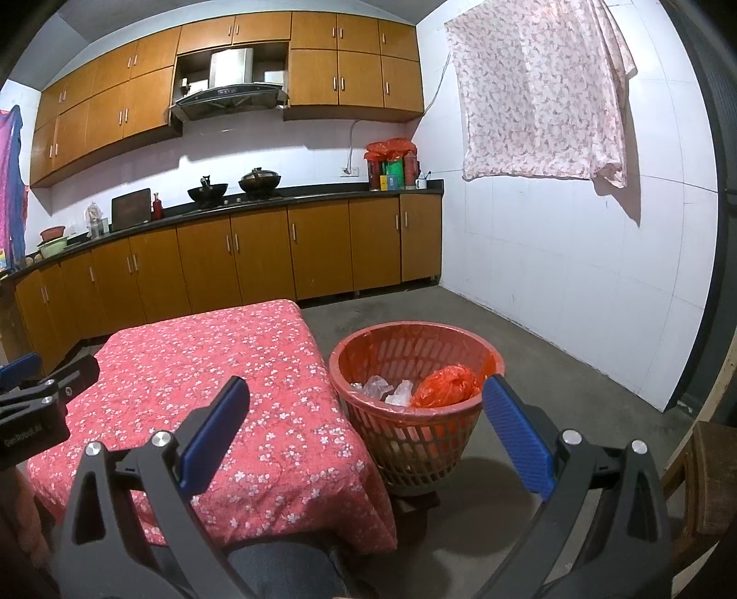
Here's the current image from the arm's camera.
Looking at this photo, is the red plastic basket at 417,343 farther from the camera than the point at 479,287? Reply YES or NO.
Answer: NO
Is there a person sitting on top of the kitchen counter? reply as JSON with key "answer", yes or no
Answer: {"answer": "no"}
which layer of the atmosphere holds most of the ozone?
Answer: the stratosphere
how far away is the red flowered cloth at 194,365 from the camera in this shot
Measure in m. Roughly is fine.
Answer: 0.4 metres
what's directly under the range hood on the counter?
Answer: two dark pans
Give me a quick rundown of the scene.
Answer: It's a kitchen with brown wooden cabinets above and below a dark counter, white walls and a grey floor. In front there's a table covered with a flowered cloth, next to a big slatted plastic basket with some bags in it. Two gripper jaws with blue pads show at the bottom of the frame.
